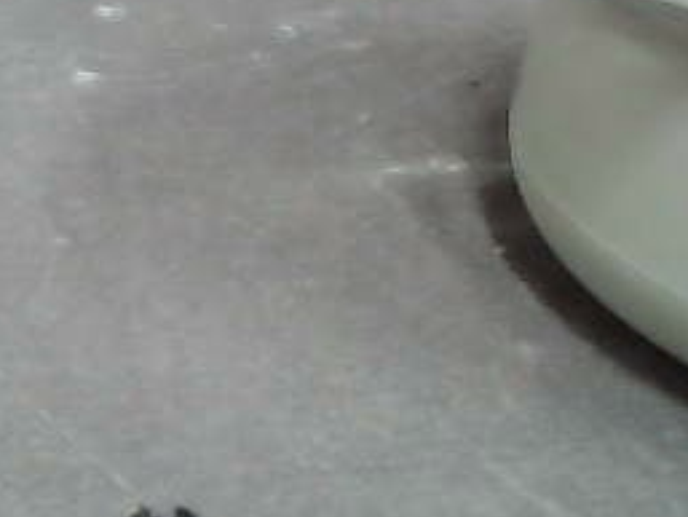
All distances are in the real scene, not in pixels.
> So how far is the point at (x=534, y=73) from the point at (x=376, y=116)?
Approximately 11.9 cm.
> What is the true 3D distance from the point at (x=539, y=65) to the point at (x=156, y=113)?
Approximately 16.2 cm.
> distance from camera to the point at (x=376, y=116)?
Approximately 48.2 cm.
> Which is nearest the camera out of the point at (x=534, y=73) and the point at (x=370, y=480)?
The point at (x=370, y=480).
> Distance of the point at (x=595, y=429) from the lens?
Approximately 33.3 cm.
> Find the distance between the point at (x=156, y=113) and the camera.
Approximately 46.7 cm.
